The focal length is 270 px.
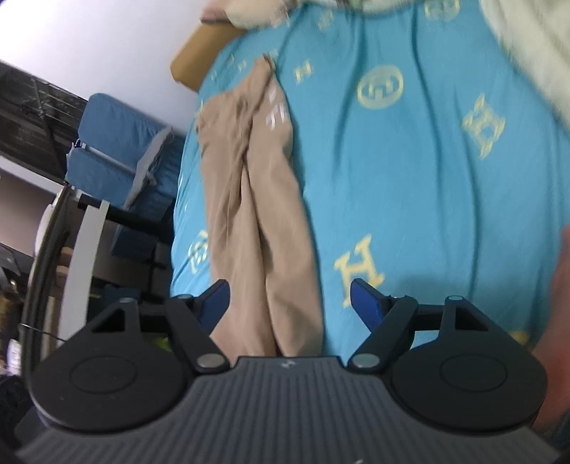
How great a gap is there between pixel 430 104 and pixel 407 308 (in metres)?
0.242

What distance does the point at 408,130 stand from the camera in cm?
24.5

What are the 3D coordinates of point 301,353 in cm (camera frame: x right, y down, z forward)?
(1.2, 12.1, 22.3)

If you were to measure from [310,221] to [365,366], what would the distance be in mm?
243

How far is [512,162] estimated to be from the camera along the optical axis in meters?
0.154

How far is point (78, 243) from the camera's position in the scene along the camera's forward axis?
0.696 m

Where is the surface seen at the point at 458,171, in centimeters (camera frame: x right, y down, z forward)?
(14.6, -4.3, 19.2)

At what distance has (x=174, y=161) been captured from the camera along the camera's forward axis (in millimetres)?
1227

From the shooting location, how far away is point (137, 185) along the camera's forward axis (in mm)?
1145

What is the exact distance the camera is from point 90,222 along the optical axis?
765 mm

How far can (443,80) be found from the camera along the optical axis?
0.743ft

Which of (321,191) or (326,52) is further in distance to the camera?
(326,52)

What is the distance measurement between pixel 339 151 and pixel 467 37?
23.0 centimetres

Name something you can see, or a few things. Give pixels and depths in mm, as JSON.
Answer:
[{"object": "blue upholstered chair", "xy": [118, 150], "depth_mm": 1320}]

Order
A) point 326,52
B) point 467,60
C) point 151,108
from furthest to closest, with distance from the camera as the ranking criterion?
point 151,108 > point 326,52 > point 467,60

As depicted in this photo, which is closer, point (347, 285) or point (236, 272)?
point (347, 285)

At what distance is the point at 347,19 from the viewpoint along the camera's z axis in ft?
1.343

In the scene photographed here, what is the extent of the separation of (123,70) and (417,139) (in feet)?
4.746
